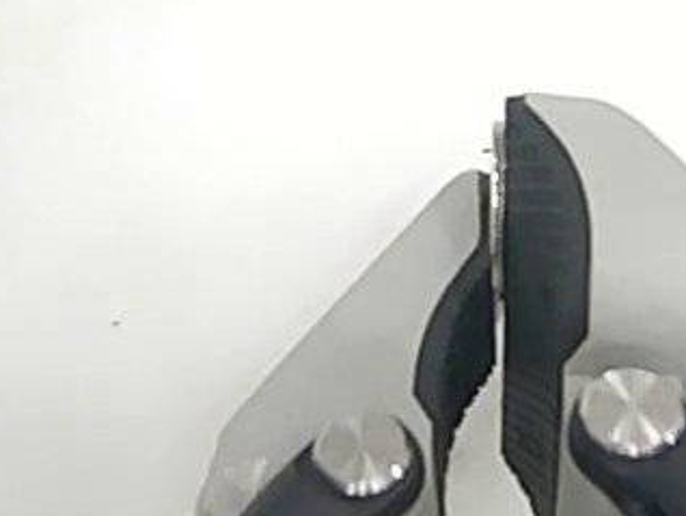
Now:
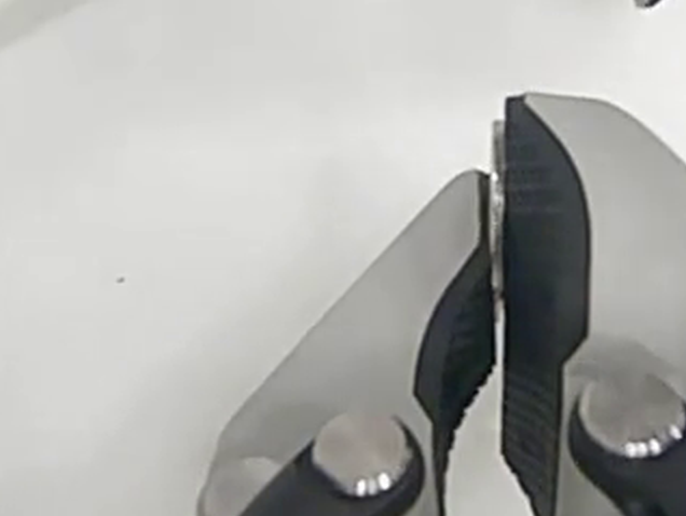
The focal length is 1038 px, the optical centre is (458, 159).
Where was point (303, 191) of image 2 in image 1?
[181, 137]
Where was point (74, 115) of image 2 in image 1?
out of view
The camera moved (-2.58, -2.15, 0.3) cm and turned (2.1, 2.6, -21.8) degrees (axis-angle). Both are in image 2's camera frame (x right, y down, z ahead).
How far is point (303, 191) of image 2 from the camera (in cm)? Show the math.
Match in image 1: (181, 137)
Lens distortion: small
Without the rotation = (181, 137) rotated by (-2.1, -2.6, 21.8) degrees = (153, 63)
Shift in x = 153 - 303 = -150 px
Pixels from centre = 153 - 458 = -305 px
Depth = (focal length × move right - pixels from centre × move ahead) / shift = (1038 × (-2.58) - (-305) × 0.3) / (-150) = (-2678.04 - (-91.5)) / (-150) = -2586.54 / (-150) = 17.2 cm
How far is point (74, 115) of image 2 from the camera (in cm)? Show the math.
Match in image 1: out of view, so can't triangulate
Estimated depth ≈ 15.7 cm
